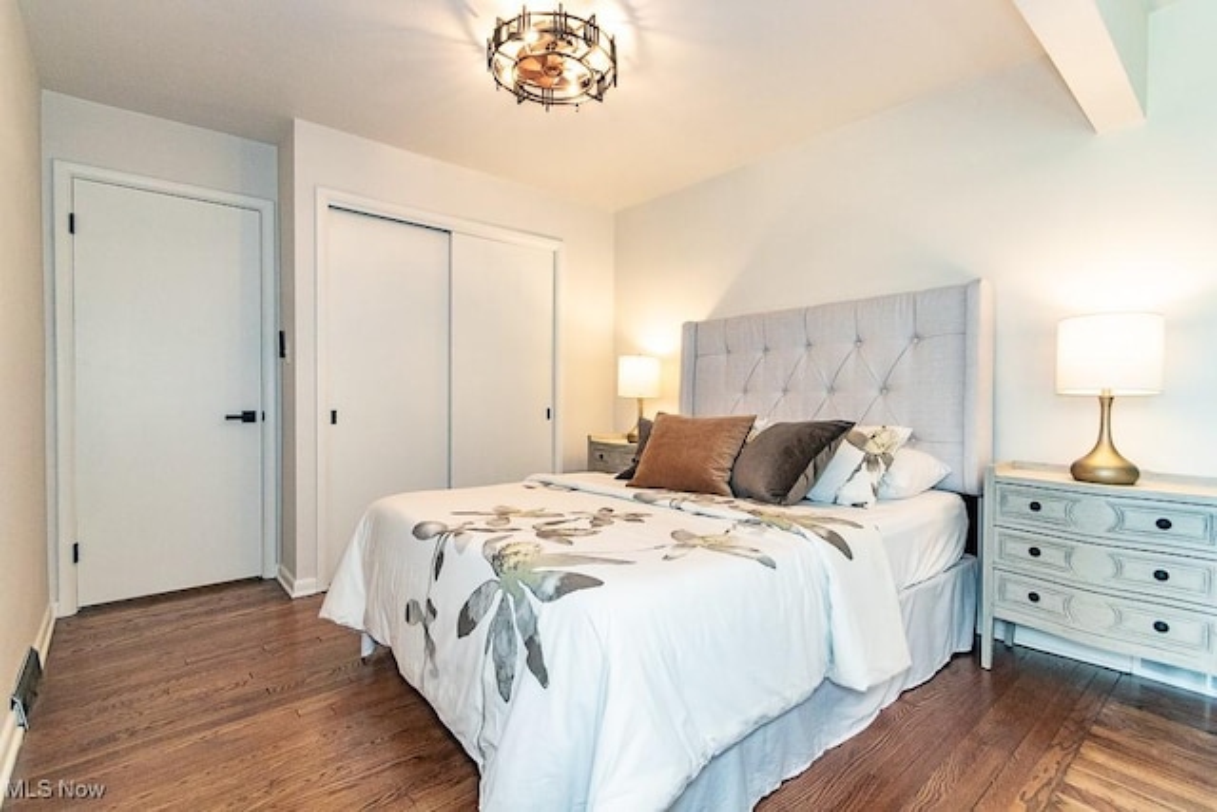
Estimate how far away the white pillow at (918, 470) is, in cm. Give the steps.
Opposite edges: (884, 474), (950, 473)
Actual span ≈ 26.0 cm
Span in the image = √((950 − 884)² + (474 − 473)²) = 66 px
Focal length ≈ 600 px
Depth = focal length × actual span ÷ span in the image = 600 × 26.0 ÷ 66 = 236.4 cm
